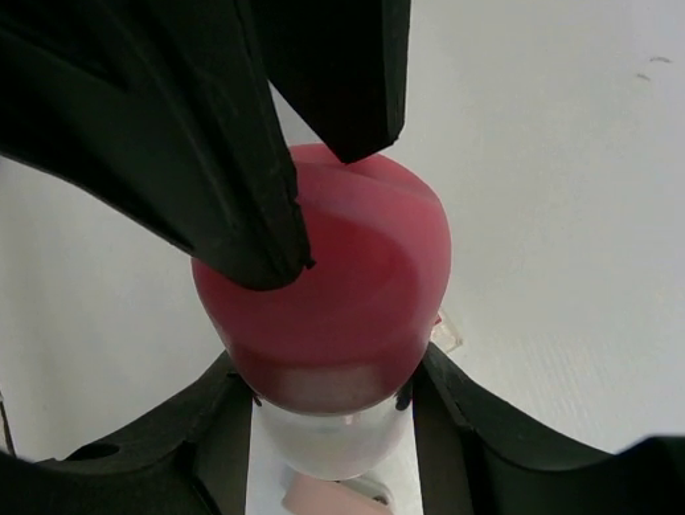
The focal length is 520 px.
**As seen in the photo, which lies farther from the camera: the point at (587, 196) or the pink cup at (336, 282)?**
point at (587, 196)

**Next: the point at (245, 283) or the point at (612, 212), which is closer to the camera?**
point at (245, 283)

**How far does the camera sit from the point at (561, 86), in meters?**
0.340

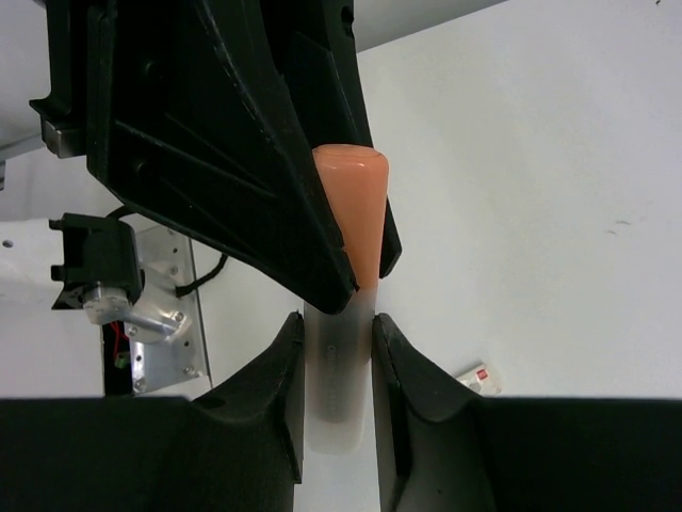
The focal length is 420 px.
**As seen in the photo, which lies farther from the camera: the orange-capped white marker at (339, 373) or the point at (181, 250)?**
point at (181, 250)

**Next: the point at (579, 289) or the point at (226, 260), which is closer to the camera?**
point at (579, 289)

**How far does the camera sit from the point at (38, 150), in meters?**
0.621

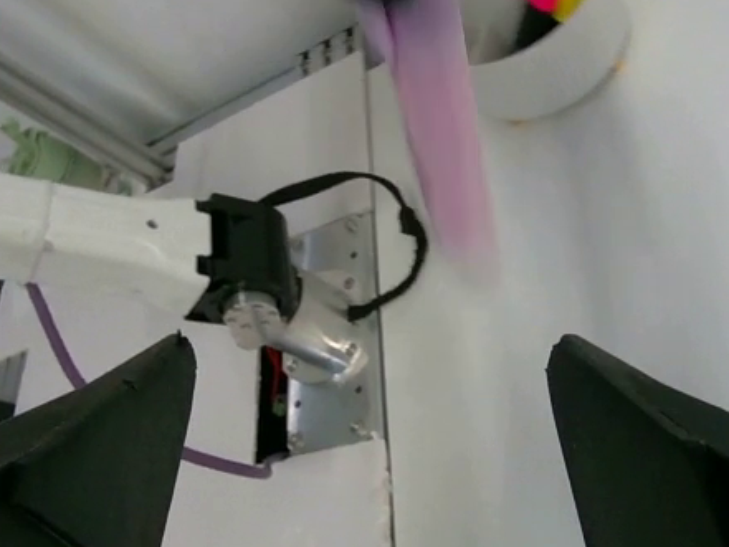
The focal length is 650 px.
**As seen in the photo, which lies farther from the camera: the purple highlighter at (430, 65) or the tub at (569, 71)?**
tub

**Next: the point at (96, 157) or the point at (230, 214), which is closer to the camera?**
point at (230, 214)

**How far does the camera sit from the point at (222, 352), in meters?**
0.617

